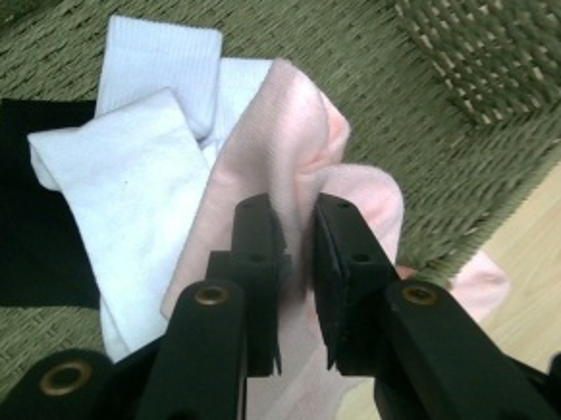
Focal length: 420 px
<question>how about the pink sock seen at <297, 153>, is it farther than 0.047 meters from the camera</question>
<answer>Yes.</answer>
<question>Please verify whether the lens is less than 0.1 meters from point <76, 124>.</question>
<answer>No.</answer>
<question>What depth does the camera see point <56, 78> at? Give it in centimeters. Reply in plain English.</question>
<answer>Looking through the camera, point <56, 78> is about 24.2 centimeters away.</answer>
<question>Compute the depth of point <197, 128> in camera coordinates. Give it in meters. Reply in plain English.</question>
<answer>The depth of point <197, 128> is 0.244 meters.</answer>
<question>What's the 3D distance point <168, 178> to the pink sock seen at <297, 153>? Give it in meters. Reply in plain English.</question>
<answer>The vector from point <168, 178> to the pink sock seen at <297, 153> has a length of 0.154 meters.</answer>
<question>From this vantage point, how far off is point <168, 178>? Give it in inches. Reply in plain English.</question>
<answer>From the lens, point <168, 178> is about 9.1 inches away.</answer>
